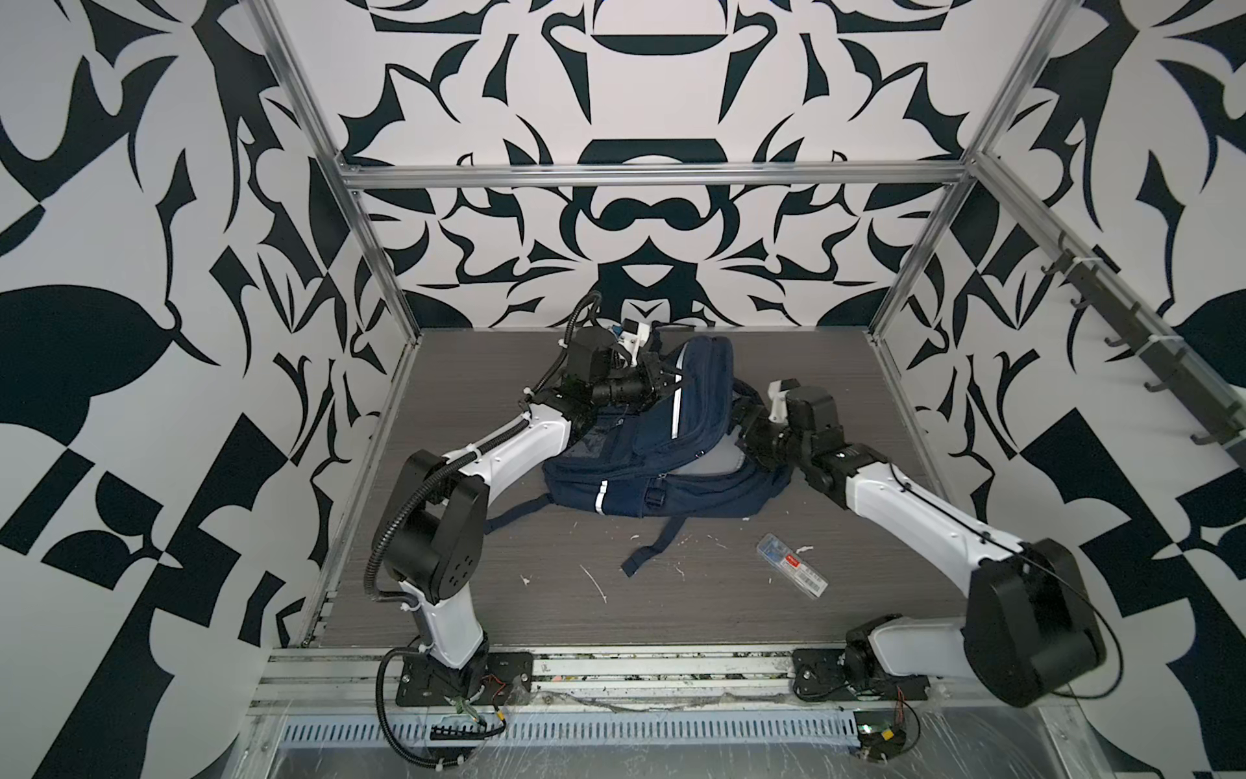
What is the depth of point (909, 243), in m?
1.106
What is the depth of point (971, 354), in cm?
95.6
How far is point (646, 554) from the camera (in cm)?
87.8
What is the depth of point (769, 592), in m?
0.838
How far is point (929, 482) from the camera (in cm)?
98.6
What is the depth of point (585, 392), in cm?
70.2
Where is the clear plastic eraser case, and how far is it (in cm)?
(770, 546), 87.9 cm
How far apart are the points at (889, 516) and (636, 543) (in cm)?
46.2
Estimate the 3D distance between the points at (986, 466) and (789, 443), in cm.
47.7
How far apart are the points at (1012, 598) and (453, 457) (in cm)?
53.4
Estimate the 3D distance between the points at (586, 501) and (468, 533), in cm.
42.1
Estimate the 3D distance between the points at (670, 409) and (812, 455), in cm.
23.1
